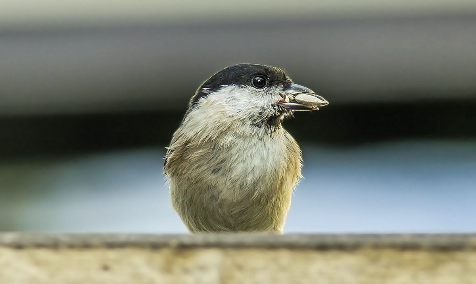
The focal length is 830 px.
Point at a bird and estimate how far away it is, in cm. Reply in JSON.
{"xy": [238, 152], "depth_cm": 22.4}
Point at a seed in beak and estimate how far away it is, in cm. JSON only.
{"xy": [309, 99], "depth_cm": 23.1}
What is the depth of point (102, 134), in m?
0.306
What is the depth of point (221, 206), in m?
0.224
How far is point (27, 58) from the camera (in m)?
0.238
